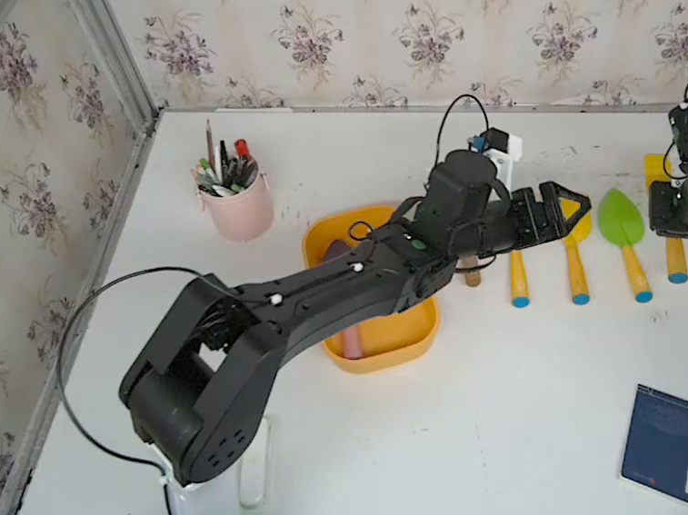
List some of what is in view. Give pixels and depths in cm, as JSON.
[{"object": "pink pen cup", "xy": [231, 188], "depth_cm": 95.6}]
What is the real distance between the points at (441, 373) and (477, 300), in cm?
11.8
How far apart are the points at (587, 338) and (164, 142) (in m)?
0.811
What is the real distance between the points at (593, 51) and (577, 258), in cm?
39.4
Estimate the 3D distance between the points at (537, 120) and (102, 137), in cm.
77.1
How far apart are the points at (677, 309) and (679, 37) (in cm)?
49.1
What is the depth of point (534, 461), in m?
0.836
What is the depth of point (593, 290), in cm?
99.3
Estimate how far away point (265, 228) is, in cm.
105.8
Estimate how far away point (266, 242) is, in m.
1.061
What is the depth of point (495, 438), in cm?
85.5
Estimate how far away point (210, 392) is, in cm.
47.3
